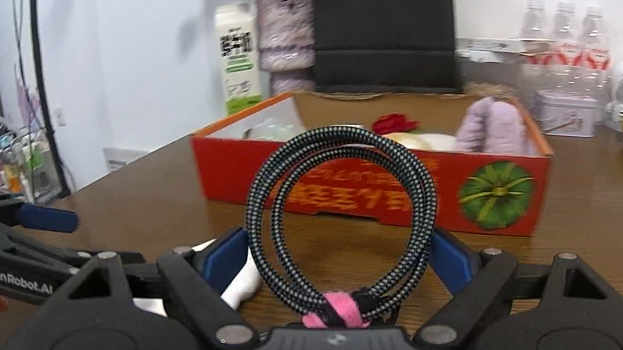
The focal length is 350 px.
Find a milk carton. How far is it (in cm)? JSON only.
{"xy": [239, 62], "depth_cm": 62.9}
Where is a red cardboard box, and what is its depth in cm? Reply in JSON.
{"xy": [500, 188], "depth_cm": 24.1}
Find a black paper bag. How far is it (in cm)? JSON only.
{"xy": [384, 16], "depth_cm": 55.2}
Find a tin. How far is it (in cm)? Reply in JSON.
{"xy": [566, 106], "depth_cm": 46.8}
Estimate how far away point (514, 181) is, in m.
0.235
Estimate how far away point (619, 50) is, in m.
0.498
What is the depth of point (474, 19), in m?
0.599
